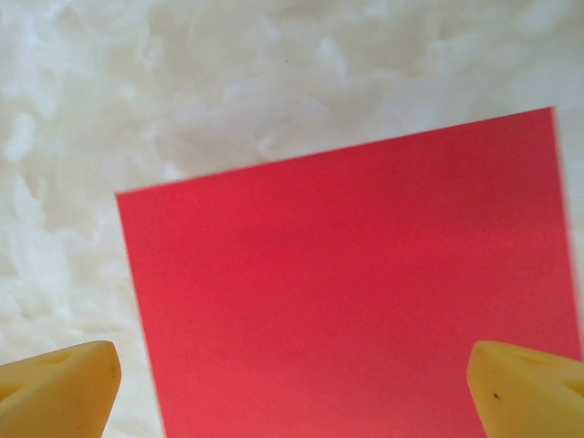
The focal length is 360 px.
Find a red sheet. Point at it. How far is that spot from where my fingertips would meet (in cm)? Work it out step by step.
Where the fingertips would meet: pixel (294, 358), depth ≈ 9.3 cm
Red sheet: pixel (356, 292), depth ≈ 15.3 cm
Forward = object depth − fingertip depth = 15.3 − 9.3 = 6.0 cm
Right of the fingertips ≈ 2.7 cm
Down from the fingertips ≈ -0.6 cm
Straight-line distance = √(forward² + right² + down²) = √(6.0² + 2.7² + (-0.6)²) = 6.6 cm
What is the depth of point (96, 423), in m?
0.084
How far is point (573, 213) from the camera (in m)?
0.137
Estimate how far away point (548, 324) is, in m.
0.142
